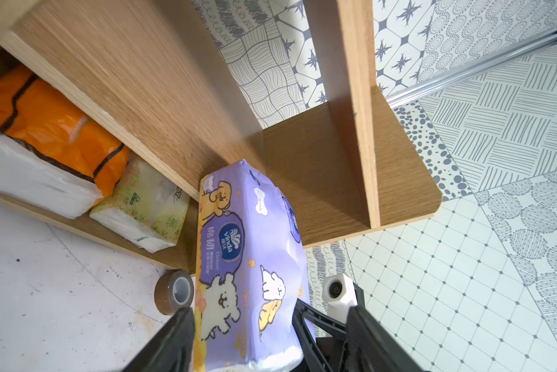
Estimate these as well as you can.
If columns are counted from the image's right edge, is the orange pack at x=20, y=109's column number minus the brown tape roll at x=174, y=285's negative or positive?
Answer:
Positive.
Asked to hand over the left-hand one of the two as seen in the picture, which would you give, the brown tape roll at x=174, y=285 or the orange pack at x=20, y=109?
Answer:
The orange pack.
